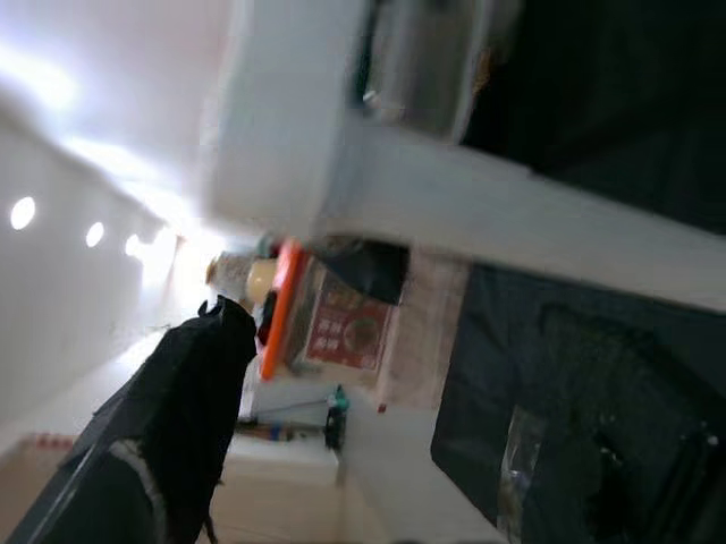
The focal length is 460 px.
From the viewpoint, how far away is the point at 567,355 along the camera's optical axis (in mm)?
88

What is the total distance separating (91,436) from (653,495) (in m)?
0.076

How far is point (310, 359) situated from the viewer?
110.3 cm

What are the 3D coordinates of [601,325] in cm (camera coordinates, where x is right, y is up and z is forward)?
(4.2, -0.9, 8.2)

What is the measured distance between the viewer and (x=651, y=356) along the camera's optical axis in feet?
0.234

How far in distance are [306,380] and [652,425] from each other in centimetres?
109.3

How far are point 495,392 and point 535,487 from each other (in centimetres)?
15.0

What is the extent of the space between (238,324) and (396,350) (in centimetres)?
104.3

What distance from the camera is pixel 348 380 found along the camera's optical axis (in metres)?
1.140

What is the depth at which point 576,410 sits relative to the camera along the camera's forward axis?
0.271 feet

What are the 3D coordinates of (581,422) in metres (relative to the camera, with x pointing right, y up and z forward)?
(0.038, -0.026, 0.081)

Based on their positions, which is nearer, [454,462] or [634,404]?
[634,404]

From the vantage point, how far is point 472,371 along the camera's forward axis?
2.437ft

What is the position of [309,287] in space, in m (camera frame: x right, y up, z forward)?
(-0.135, -0.035, 1.093)

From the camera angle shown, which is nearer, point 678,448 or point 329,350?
point 678,448

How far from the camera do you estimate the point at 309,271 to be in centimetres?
109.1

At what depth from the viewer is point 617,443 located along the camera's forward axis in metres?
0.072

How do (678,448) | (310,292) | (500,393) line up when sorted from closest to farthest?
(678,448)
(500,393)
(310,292)

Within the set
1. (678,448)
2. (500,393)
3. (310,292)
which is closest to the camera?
(678,448)

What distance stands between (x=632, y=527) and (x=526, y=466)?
56.0cm

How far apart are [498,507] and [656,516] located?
61.7 centimetres

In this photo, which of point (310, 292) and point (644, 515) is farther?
point (310, 292)

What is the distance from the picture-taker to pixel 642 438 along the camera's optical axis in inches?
2.66
